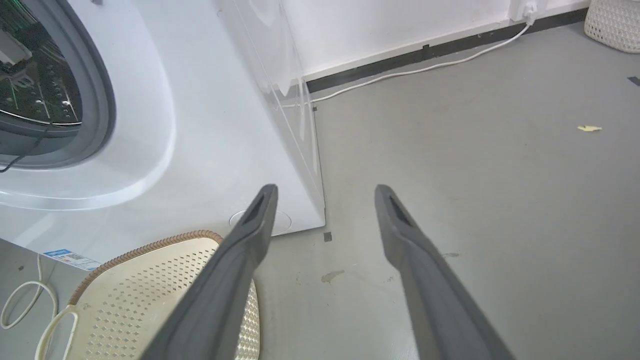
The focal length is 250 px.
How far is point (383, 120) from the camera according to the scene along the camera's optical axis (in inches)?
26.77

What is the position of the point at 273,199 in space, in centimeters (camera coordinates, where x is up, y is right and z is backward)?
(-0.9, -1.8, -10.1)

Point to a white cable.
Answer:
(454, 62)

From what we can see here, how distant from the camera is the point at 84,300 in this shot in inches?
15.58

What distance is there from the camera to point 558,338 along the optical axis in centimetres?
32.3

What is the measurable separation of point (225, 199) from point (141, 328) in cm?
34.2

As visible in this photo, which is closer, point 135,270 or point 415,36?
point 135,270

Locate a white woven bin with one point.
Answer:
(612,22)

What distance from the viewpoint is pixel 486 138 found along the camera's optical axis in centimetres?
55.7

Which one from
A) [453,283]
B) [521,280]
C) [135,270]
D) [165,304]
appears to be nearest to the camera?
[453,283]

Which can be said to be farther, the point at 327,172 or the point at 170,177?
the point at 327,172

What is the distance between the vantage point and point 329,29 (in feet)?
2.301

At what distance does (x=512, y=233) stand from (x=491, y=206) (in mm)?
60

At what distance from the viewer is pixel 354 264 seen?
1.525 feet

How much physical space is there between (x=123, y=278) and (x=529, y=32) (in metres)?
1.252

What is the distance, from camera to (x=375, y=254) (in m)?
0.466

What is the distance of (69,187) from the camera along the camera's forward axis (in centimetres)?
36.7

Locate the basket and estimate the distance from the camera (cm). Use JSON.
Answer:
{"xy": [149, 279], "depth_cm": 46.4}

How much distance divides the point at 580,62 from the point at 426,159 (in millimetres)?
533

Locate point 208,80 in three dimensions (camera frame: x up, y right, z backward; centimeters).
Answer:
(9.5, -10.8, -24.1)

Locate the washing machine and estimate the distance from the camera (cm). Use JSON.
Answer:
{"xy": [200, 125], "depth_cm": 27.9}
